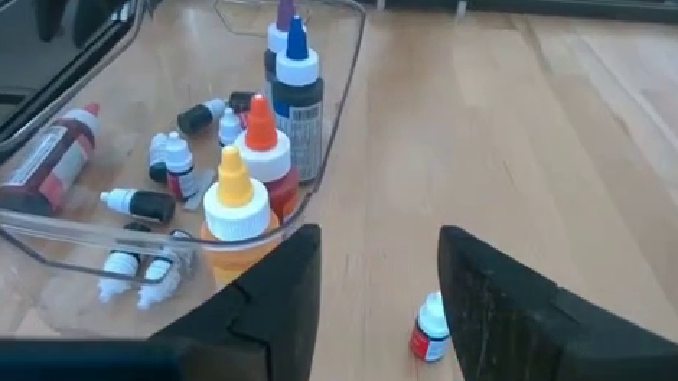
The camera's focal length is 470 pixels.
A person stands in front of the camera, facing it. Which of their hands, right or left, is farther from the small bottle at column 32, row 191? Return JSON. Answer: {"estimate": "left"}
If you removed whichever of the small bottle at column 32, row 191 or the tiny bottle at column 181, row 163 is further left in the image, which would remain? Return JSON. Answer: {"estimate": "the tiny bottle"}
